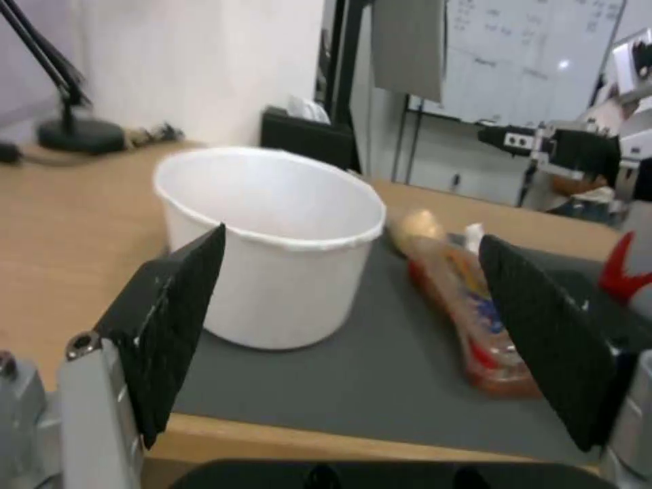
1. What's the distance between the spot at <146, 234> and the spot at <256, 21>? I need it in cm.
50.2 cm
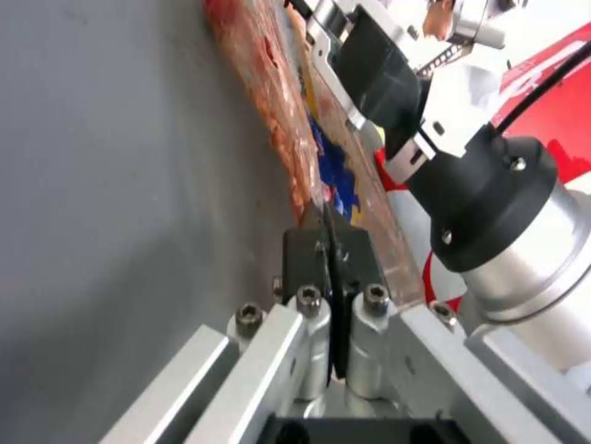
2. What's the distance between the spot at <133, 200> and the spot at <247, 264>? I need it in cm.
5.6 cm
